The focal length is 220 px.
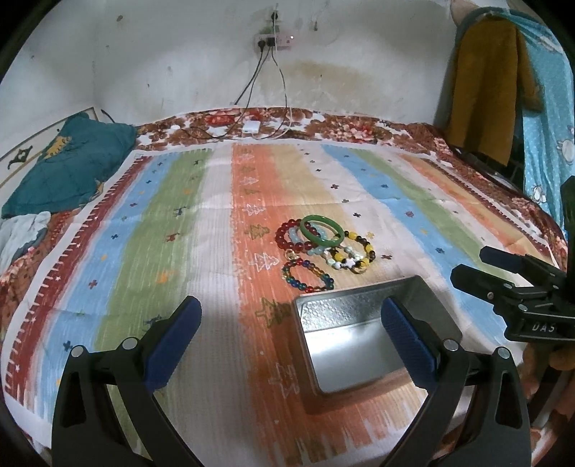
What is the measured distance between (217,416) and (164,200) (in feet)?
1.383

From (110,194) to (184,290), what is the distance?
425 millimetres

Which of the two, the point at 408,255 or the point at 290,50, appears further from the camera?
the point at 290,50

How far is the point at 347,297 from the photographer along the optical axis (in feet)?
0.659

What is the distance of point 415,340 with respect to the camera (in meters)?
0.070

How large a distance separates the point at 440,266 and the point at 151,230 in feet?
1.671

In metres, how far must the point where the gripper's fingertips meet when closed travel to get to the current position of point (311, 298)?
0.063

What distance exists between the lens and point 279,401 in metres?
0.161

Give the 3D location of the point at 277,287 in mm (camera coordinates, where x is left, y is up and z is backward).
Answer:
(18, -63, -273)

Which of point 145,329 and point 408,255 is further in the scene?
point 408,255

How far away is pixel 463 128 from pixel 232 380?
148.7 cm

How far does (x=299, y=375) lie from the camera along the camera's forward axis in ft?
0.610

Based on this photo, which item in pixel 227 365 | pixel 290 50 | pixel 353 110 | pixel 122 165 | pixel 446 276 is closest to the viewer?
pixel 227 365

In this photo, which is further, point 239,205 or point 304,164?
point 304,164

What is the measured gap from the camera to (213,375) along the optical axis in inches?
6.78

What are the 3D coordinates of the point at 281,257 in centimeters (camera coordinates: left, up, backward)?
(1.4, -2.9, -31.8)

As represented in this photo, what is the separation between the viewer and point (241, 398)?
158 mm

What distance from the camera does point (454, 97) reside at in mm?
819

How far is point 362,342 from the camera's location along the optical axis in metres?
0.216

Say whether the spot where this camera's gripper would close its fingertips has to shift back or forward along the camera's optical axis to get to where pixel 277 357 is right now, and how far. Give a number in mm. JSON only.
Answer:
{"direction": "forward", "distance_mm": 70}

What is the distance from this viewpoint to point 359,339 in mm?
219

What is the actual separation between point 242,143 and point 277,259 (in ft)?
1.825

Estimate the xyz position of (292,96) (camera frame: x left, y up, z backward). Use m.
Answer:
(-0.005, 0.712, -0.952)

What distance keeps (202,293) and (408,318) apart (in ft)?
0.772

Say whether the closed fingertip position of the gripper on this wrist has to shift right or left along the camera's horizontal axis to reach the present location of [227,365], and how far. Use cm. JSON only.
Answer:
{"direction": "left", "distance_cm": 6.2}

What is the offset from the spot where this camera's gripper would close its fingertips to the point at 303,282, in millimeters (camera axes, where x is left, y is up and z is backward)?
(-16, -24, -154)

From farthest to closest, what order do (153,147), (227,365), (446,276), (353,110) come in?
(353,110), (153,147), (446,276), (227,365)
